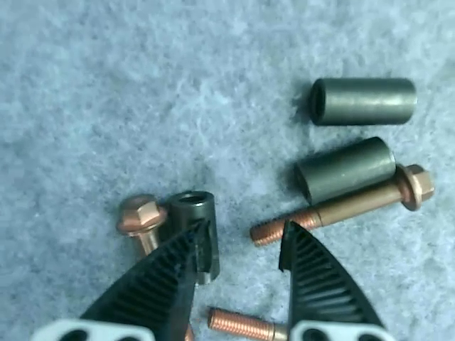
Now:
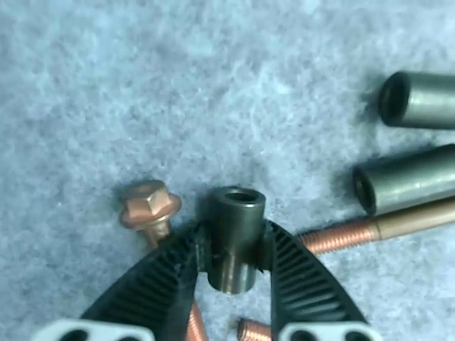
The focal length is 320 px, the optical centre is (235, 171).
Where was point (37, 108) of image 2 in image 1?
[11, 132]
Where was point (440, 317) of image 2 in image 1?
[392, 294]
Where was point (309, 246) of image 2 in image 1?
[261, 237]
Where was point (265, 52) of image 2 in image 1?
[204, 71]
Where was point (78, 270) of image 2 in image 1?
[59, 273]
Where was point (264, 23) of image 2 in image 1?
[200, 46]
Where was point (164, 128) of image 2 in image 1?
[123, 141]
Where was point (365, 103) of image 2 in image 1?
[295, 107]
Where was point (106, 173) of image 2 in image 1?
[76, 184]
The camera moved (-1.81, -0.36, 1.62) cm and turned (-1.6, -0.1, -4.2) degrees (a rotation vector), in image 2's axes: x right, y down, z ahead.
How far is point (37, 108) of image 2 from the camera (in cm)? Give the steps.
In image 1: (11, 132)
Lens distortion: small
Without the rotation = (11, 132) rotated by (1.6, 0.1, 4.2) degrees = (15, 107)
Shift in x = 15 − 37 = -22 px
Pixels from centre = 15 − 235 = -220 px
Depth = (focal length × move right − pixels from centre × move ahead) ÷ shift = (320 × (-1.81) − (-220) × 1.62) ÷ (-22) = (-579.2 − (-356.4)) ÷ (-22) = -222.8 ÷ (-22) = 10.1 cm
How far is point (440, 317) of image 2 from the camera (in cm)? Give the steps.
In image 1: (392, 294)
Lens distortion: small
Without the rotation = (392, 294) rotated by (1.6, 0.1, 4.2) degrees = (382, 295)
Shift in x = 382 − 440 = -58 px
Pixels from centre = 382 − 235 = 147 px
Depth = (focal length × move right − pixels from centre × move ahead) ÷ shift = (320 × (-1.81) − 147 × 1.62) ÷ (-58) = (-579.2 − 238.14) ÷ (-58) = -817.34 ÷ (-58) = 14.1 cm
